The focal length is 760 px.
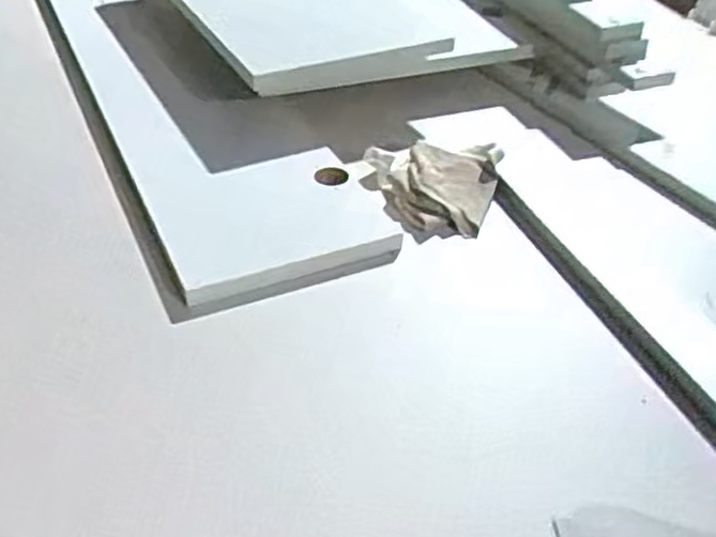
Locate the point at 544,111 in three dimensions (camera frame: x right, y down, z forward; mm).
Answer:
(257, -216, 1047)

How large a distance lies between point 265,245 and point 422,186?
0.648 ft

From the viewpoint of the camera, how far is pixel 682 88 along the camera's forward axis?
38.78 inches

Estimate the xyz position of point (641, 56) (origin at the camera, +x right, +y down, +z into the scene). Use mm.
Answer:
(348, -260, 930)

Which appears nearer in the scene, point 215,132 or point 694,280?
point 694,280

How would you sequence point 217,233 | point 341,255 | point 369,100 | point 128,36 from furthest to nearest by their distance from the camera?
point 128,36 > point 369,100 > point 217,233 > point 341,255

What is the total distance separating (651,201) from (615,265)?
0.090 m

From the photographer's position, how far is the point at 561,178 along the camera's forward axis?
933mm

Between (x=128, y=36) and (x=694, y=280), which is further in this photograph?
(x=128, y=36)

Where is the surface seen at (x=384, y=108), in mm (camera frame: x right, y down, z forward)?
(35, -207, 981)

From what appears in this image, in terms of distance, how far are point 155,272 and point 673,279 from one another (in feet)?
2.033

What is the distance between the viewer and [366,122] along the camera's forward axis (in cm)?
100.3

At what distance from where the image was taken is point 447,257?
781mm

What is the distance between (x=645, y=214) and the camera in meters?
0.935

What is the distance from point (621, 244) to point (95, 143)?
0.658 m

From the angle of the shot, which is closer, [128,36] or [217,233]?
[217,233]

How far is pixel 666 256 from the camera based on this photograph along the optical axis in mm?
936

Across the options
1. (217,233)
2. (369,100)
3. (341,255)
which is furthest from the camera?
(369,100)

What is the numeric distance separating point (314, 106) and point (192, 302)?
41.7 cm

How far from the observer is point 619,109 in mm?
1016

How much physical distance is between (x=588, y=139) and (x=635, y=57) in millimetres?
162

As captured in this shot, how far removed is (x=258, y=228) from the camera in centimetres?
85.8

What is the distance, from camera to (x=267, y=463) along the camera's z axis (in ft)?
2.560
